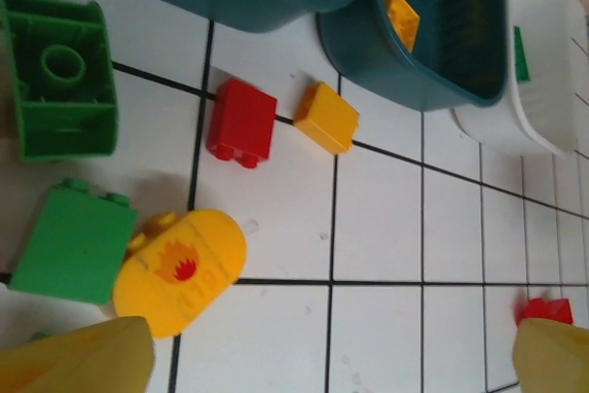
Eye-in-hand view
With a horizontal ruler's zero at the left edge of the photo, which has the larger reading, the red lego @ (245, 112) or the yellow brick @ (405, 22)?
the yellow brick
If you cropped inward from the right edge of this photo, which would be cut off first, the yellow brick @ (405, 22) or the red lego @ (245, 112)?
the yellow brick
